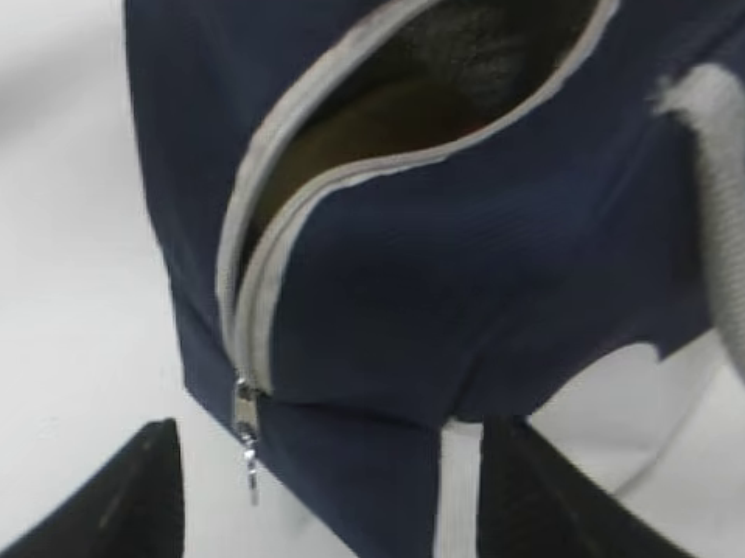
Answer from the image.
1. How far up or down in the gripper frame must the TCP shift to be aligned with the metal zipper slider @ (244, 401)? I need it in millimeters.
down by 48
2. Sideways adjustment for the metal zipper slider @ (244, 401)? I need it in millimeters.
left by 24
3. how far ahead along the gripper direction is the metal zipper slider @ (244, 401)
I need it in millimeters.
101
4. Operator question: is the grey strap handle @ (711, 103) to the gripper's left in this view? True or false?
False
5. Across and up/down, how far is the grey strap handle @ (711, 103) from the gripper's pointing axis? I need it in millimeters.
right by 84; up by 46
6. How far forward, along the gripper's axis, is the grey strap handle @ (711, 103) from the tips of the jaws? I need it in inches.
2.6
